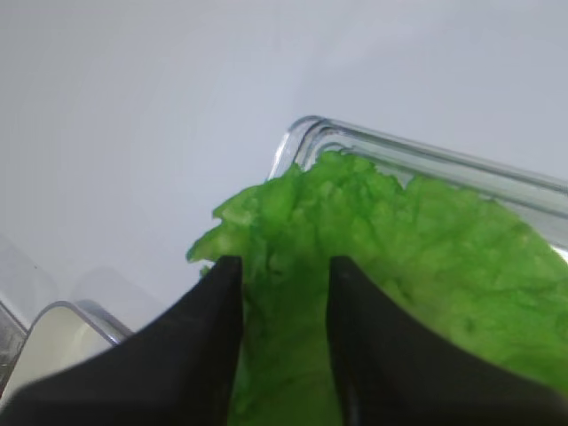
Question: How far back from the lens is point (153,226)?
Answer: 273 millimetres.

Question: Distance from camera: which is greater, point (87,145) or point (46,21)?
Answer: Point (46,21).

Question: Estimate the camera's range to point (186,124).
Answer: 281 millimetres.

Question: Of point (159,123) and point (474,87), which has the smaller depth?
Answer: Point (474,87).

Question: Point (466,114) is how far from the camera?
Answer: 195 millimetres.

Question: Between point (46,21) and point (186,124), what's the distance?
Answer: 231 millimetres.

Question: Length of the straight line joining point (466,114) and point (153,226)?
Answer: 190 millimetres.

